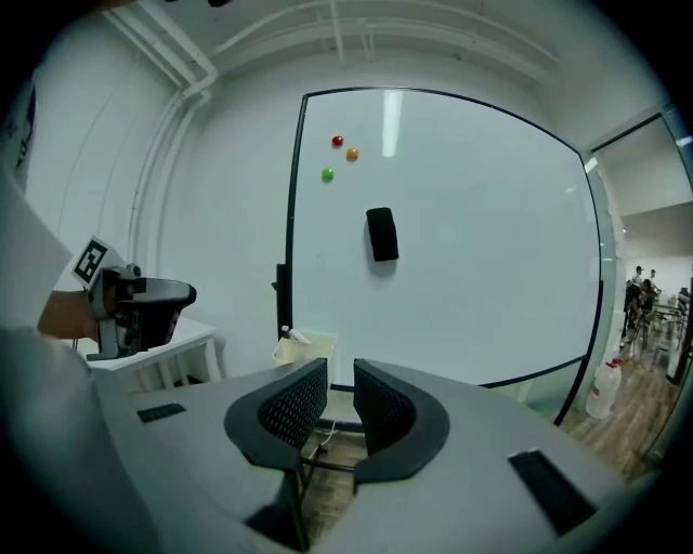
1. Taking depth into account, what's the distance between point (319,262) and point (433,153) in centimetres? No need to be exact.
Around 42 centimeters.
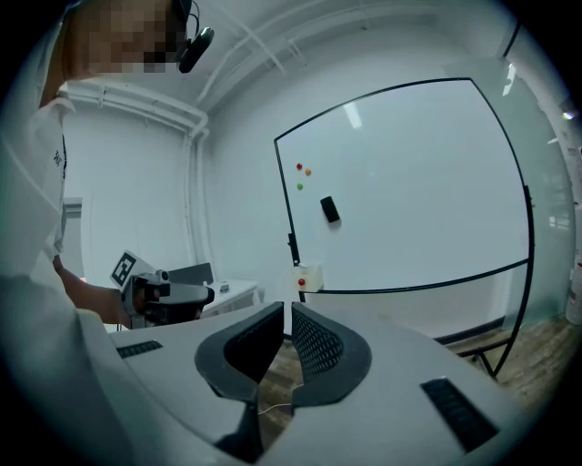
2. Taking depth into account, what's the distance between point (319,261) and point (345,208) in centimetres? No need to be exact.
Around 27 centimeters.
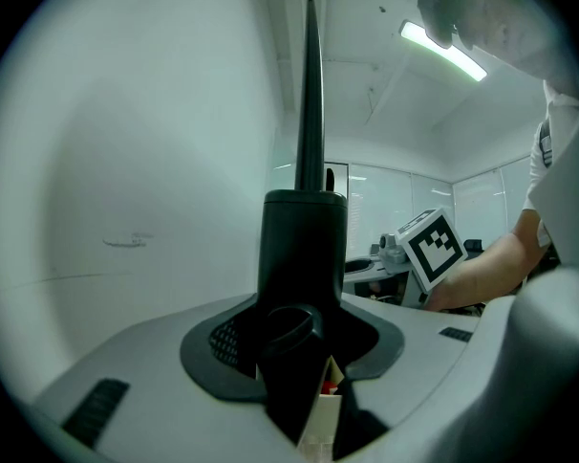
3. Taking depth into account, what's the distance between point (252,96) and point (388,223) in centimetres? No need to be exact.
Around 233 centimeters.
